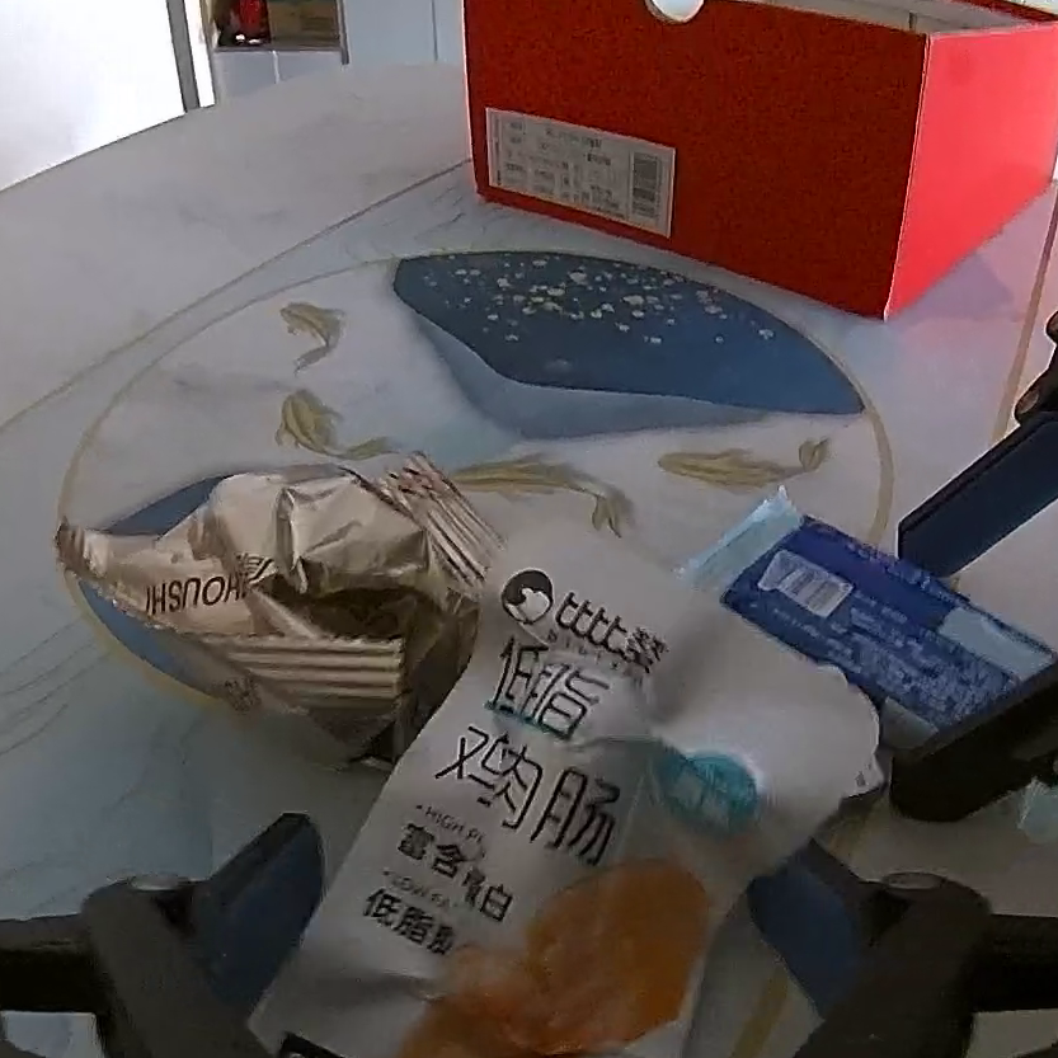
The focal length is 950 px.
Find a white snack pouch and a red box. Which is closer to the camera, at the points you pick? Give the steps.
White snack pouch: at (624, 753), depth ~ 14.2 cm
Red box: at (830, 133), depth ~ 29.2 cm
Compare the depths: 14.2 < 29.2
Closer to the camera: white snack pouch
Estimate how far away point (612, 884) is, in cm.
13.7
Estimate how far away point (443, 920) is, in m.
0.14
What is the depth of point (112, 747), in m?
0.19
